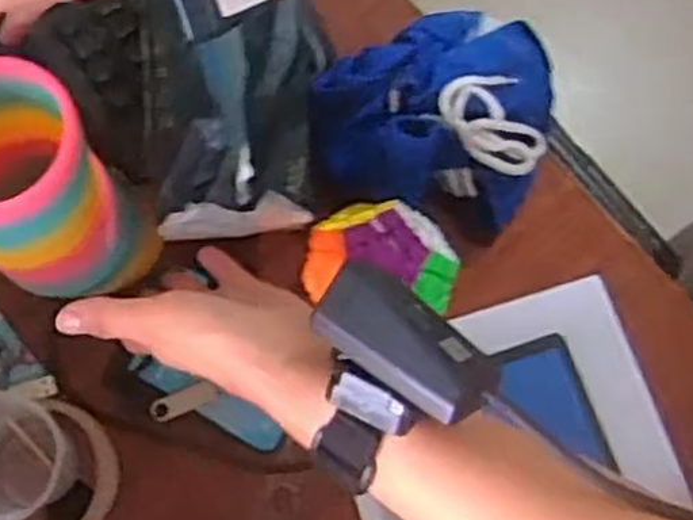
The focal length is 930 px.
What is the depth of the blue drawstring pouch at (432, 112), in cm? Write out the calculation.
Endpoints: (311, 124), (550, 124)
Physical span ≈ 14.6 cm
Apparent span = 550 - 311 = 239 px
Distance from the camera = focal length × physical span / apparent span = 930 × 14.6 / 239 = 56.8 cm
